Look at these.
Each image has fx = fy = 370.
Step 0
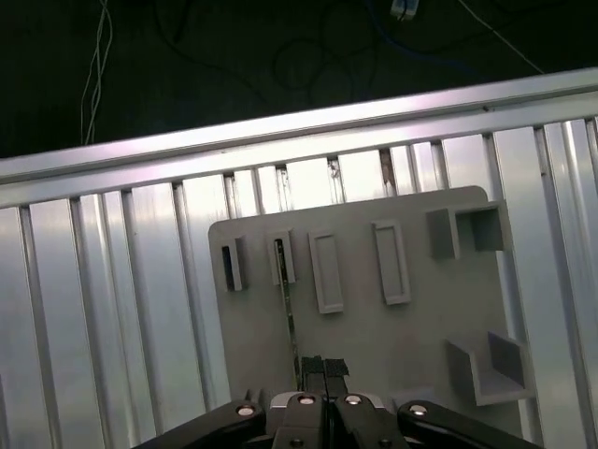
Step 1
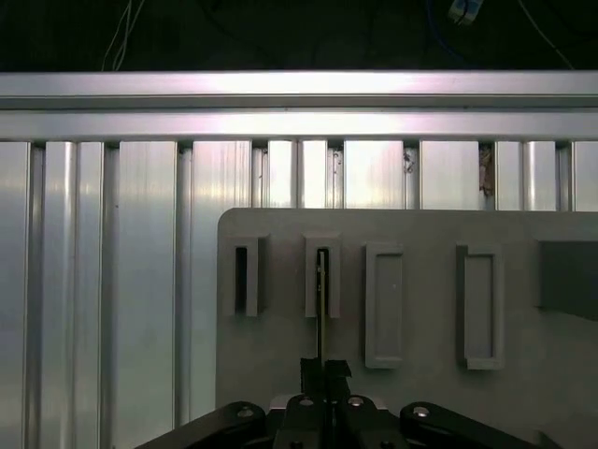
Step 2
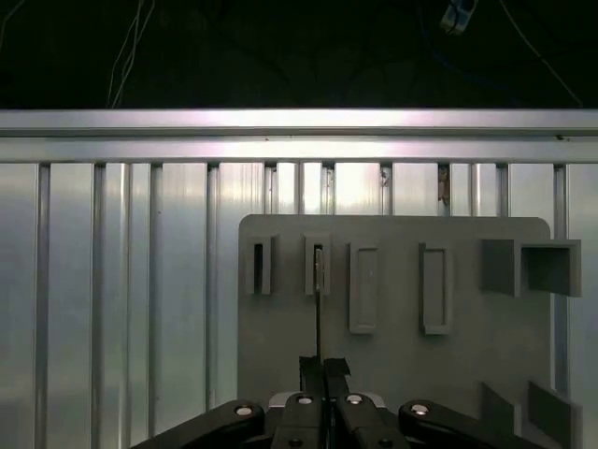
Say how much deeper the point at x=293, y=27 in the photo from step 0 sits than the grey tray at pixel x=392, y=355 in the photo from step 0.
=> 84.0 cm
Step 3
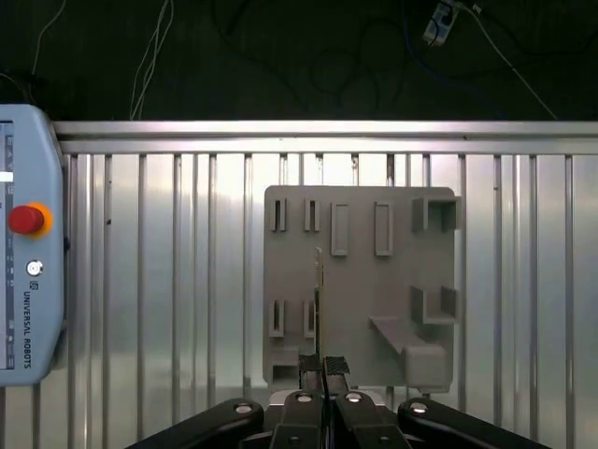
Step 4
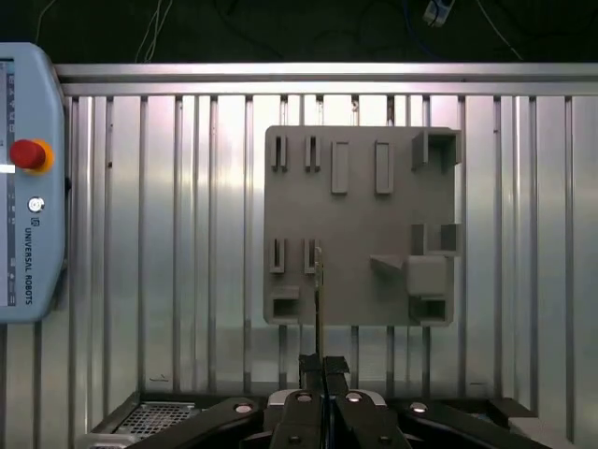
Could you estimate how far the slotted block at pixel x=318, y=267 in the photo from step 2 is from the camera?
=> 22.7 cm
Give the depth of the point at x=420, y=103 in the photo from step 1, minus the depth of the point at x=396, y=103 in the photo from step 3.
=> -103.8 cm
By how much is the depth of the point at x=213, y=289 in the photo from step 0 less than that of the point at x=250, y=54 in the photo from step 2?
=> 80.8 cm
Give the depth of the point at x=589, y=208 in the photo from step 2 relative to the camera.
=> 25.2 cm
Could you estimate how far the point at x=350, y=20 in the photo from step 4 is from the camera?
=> 123.6 cm
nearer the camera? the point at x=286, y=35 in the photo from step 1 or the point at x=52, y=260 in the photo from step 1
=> the point at x=52, y=260 in the photo from step 1
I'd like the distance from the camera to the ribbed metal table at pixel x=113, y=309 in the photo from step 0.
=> 27.9 cm
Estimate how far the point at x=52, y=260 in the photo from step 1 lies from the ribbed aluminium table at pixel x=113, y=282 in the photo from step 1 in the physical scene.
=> 3.5 cm
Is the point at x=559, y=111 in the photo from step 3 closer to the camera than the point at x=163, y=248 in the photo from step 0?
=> no
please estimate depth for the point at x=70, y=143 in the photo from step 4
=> 41.7 cm
